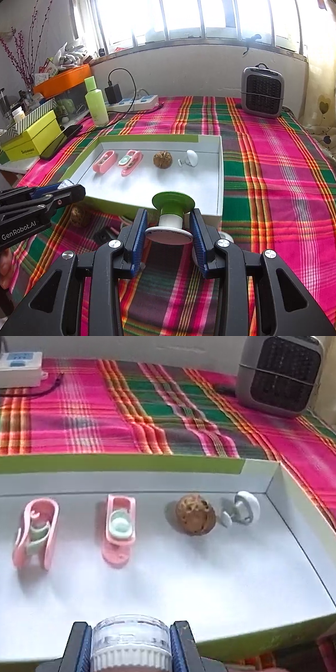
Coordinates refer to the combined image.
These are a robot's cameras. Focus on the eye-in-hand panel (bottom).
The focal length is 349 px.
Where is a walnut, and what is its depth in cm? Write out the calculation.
Location: (195, 514)
Edges: (181, 497), (207, 532)
Size in the image = √((207 − 181)² + (532 − 497)²) = 44 px
Real size ≈ 3.0 cm
Distance from the camera = focal length × real size / size in the image = 349 × 3.0 / 44 = 23.8 cm
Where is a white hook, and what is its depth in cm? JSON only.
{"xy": [240, 508], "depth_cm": 25.0}
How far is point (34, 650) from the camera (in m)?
0.167
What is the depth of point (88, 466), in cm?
23.9
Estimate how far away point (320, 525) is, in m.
0.233
